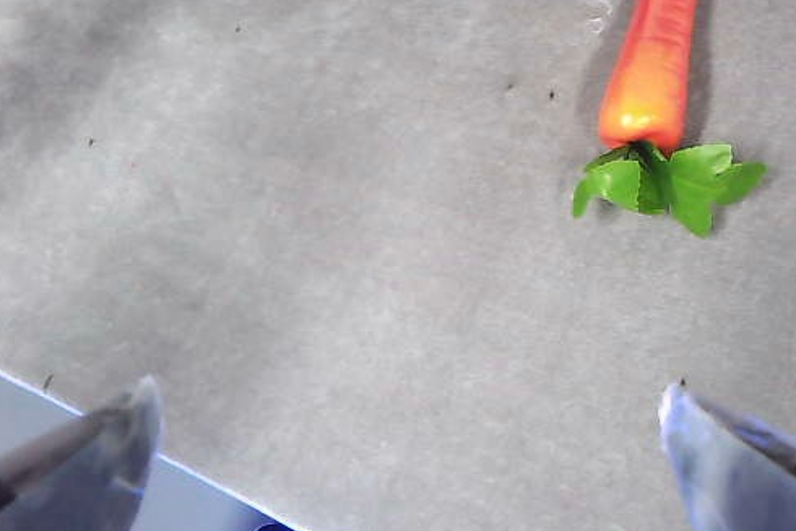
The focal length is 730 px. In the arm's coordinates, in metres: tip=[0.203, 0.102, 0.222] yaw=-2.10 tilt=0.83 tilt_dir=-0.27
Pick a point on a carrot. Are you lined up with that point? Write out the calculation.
Carrot: at (655, 49)
Where the gripper would land if lowered straight down: (544, 515)
Error right in the image ≈ 0.071 m
Error up in the image ≈ 0.205 m
Image right, in the arm's axes = (cos(yaw), sin(yaw)) = (cos(-2.10), sin(-2.10)) = (-0.505, -0.863)
Image up, in the arm's axes = (-sin(yaw), cos(yaw)) = (0.863, -0.505)
Move = error right * image right + error up * image up = 0.071 * (-0.505, -0.863) + 0.205 * (0.863, -0.505) = (0.141, -0.165) m
Goal = tip + move = (0.203, 0.102) + (0.141, -0.165) = (0.344, -0.063) m
Length of the move = sqrt(0.141^2 + (-0.165)^2) = 0.217 m
Lined up (within 0.02 m)? 0.217 >= 0.02, so no
